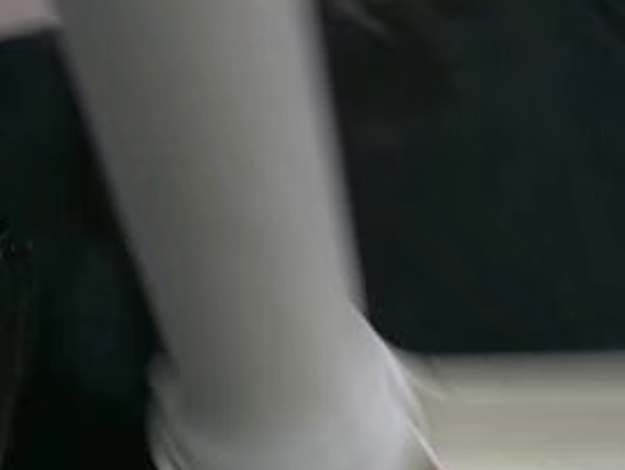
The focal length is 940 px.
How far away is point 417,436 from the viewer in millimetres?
230

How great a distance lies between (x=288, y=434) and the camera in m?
0.223

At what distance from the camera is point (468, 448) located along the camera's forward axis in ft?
0.749

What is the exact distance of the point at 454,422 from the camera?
23.3 cm

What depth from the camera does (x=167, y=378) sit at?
250 millimetres

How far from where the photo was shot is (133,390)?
0.821ft
